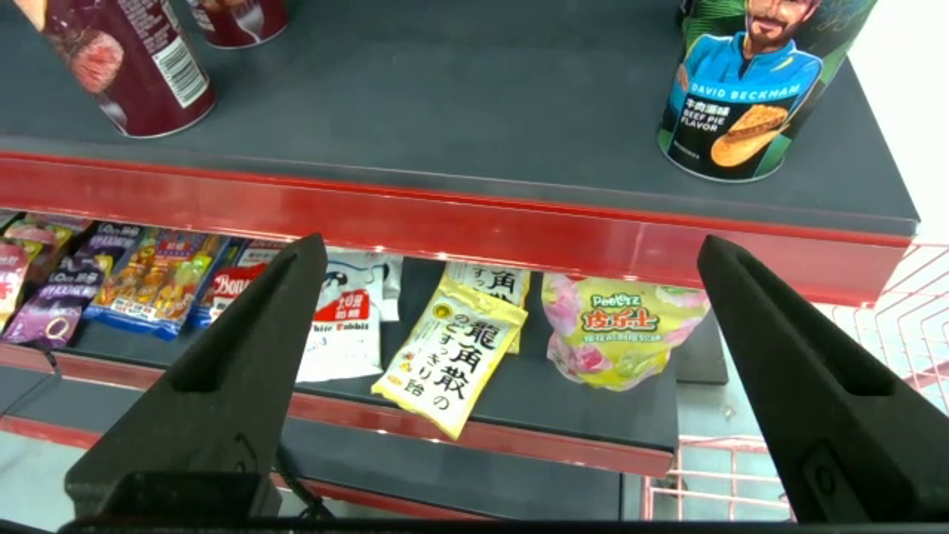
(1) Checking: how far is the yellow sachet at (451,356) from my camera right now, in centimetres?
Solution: About 65.4cm.
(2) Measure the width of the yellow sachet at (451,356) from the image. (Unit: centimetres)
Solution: The yellow sachet at (451,356): about 12.4cm.
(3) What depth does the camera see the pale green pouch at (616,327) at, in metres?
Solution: 0.544m.
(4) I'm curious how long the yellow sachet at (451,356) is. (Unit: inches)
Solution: Estimated 7.3in.
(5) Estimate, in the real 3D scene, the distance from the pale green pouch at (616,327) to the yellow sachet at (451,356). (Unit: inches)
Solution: It's about 8.9in.
